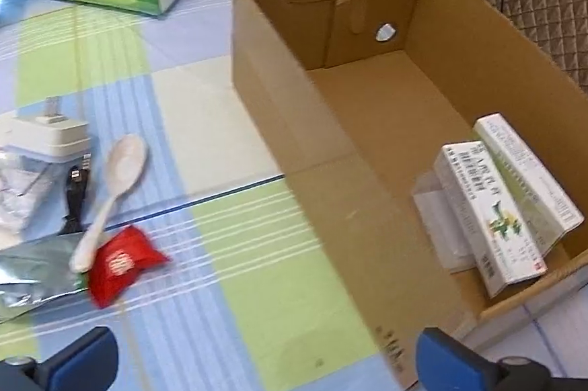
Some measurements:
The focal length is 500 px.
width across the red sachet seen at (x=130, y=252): 3.6 centimetres
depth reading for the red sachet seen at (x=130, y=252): 36.5 centimetres
